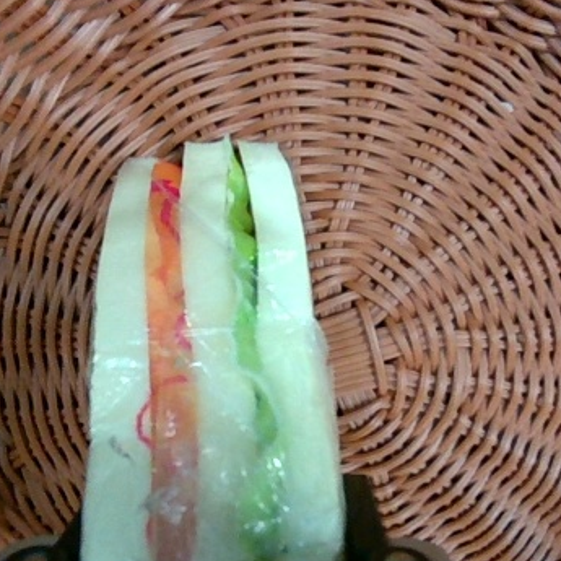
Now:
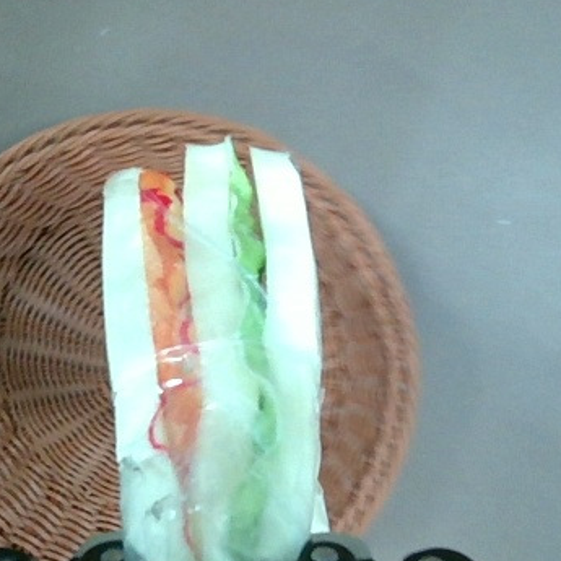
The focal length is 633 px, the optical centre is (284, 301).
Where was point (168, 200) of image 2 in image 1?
moved
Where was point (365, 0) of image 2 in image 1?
out of view
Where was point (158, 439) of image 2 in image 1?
moved
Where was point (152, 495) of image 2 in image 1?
moved
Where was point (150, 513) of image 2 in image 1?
moved
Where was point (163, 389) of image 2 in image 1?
moved
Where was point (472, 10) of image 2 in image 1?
out of view
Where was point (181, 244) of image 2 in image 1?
moved
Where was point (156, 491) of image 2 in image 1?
moved
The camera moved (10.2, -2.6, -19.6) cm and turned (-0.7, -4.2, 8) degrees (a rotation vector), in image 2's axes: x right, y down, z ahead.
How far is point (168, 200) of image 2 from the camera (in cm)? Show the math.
Match in image 1: it moved, so can't triangulate
Estimated depth ~ 14.8 cm
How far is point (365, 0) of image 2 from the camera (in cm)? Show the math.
Match in image 1: out of view, so can't triangulate
Estimated depth ~ 37.0 cm
